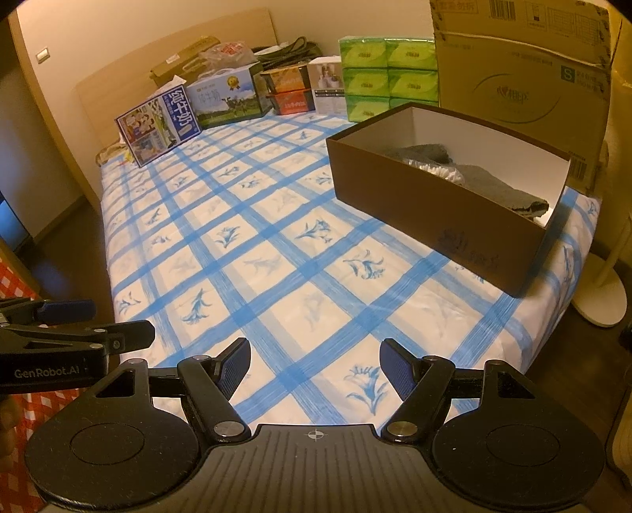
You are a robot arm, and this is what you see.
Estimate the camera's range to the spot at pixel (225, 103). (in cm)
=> Roughly 92.8 centimetres.
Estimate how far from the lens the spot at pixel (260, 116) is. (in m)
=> Roughly 0.951 metres.
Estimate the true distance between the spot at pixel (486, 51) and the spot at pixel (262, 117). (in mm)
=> Roughly 780 millimetres.
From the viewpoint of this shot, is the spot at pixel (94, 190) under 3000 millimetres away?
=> Yes.
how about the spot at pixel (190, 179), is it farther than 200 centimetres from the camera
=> No.
